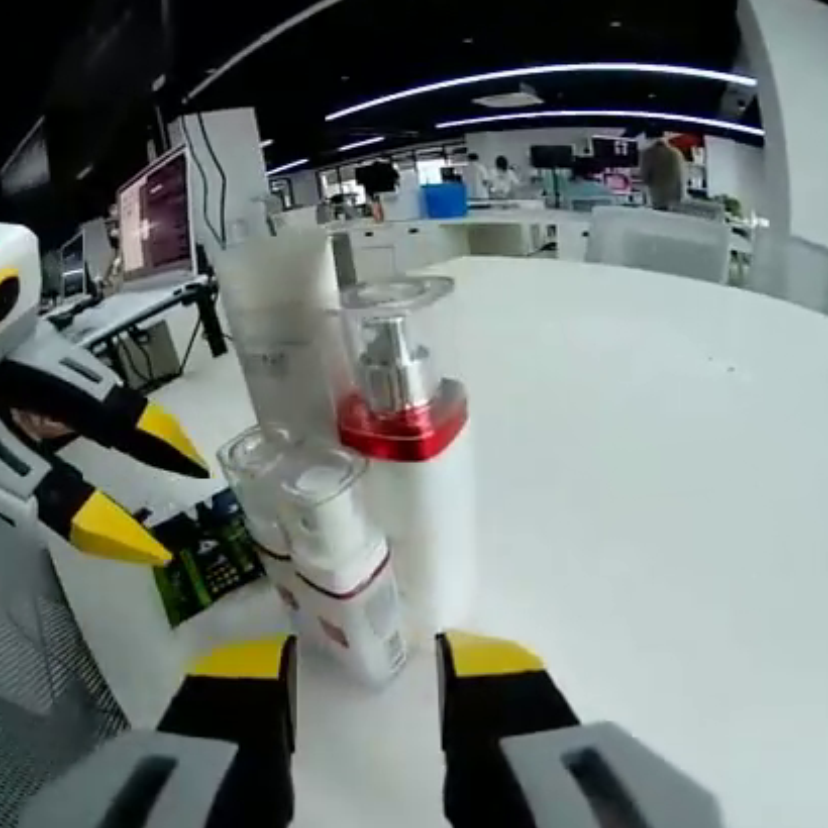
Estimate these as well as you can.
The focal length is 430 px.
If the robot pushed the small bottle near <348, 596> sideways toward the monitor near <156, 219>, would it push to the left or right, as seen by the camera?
Left.
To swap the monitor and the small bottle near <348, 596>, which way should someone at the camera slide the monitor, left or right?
Right.
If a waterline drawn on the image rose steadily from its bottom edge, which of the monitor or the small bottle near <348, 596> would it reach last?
The monitor.
